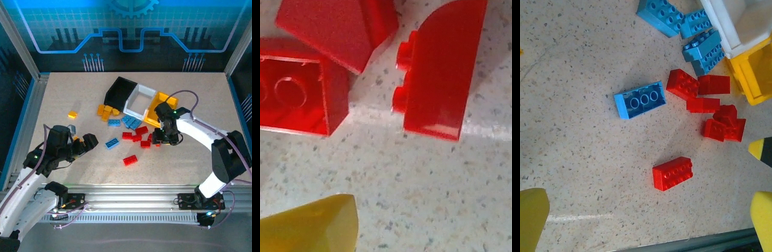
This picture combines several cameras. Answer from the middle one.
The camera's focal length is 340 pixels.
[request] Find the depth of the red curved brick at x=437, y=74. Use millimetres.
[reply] 103
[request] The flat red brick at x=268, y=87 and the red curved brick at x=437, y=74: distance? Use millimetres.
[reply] 67
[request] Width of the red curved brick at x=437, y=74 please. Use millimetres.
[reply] 25
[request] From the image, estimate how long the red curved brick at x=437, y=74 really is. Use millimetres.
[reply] 44
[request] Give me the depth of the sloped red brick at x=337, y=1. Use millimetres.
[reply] 98
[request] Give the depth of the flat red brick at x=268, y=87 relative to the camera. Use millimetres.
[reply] 125
